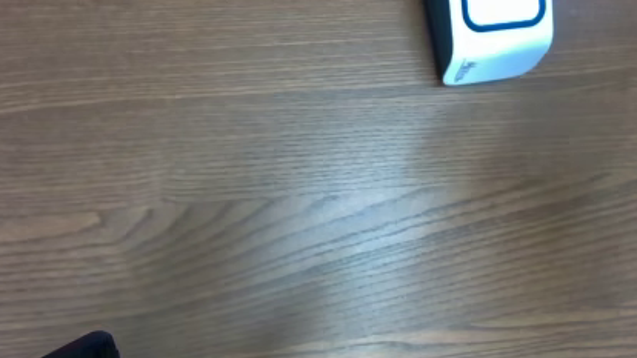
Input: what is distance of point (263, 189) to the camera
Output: The z-distance from the camera to point (263, 189) is 16.6 inches.
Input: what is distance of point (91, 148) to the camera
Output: The z-distance from the camera to point (91, 148) is 16.5 inches.
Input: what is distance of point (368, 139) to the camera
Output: The z-distance from the camera to point (368, 139) is 17.0 inches.
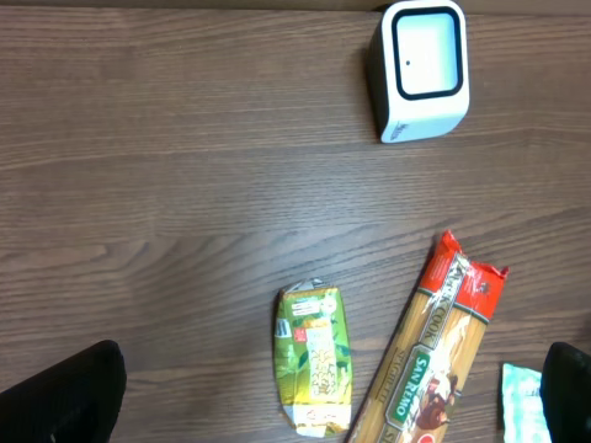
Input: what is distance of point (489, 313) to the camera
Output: The z-distance from the camera to point (489, 313) is 15.3 inches.
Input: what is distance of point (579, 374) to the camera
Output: The z-distance from the camera to point (579, 374) is 3.0 inches.
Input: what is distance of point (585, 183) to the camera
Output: The z-distance from the camera to point (585, 183) is 18.2 inches.
